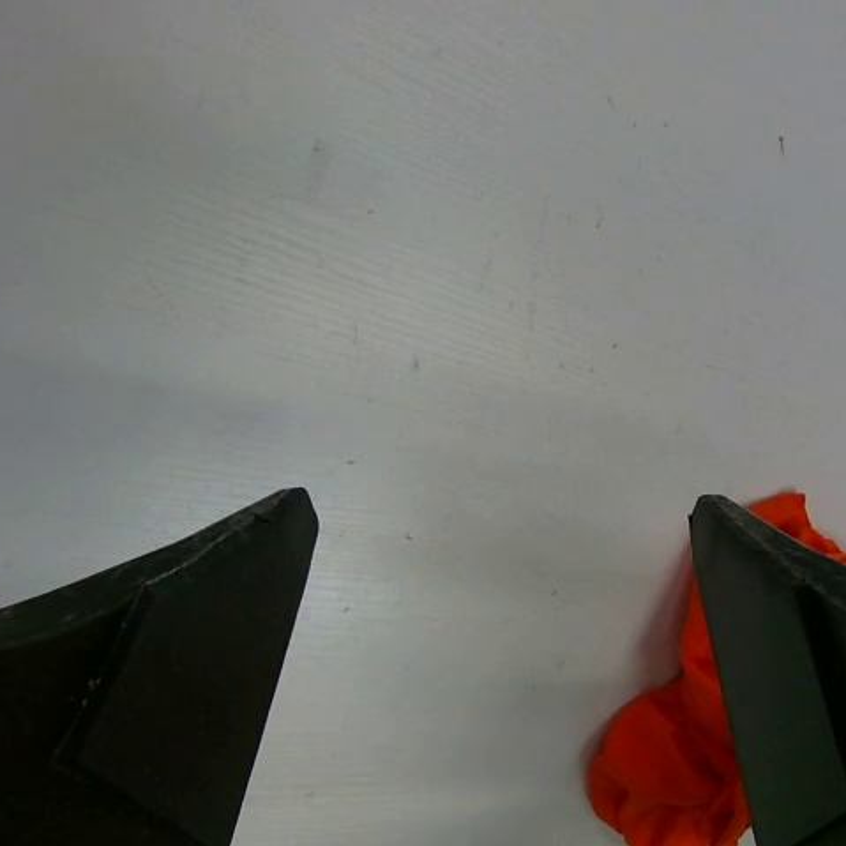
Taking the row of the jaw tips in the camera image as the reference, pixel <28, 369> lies above it.
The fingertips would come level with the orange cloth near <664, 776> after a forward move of 16 mm.
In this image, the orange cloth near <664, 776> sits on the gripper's right.
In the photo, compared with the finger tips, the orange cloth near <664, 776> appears lower.
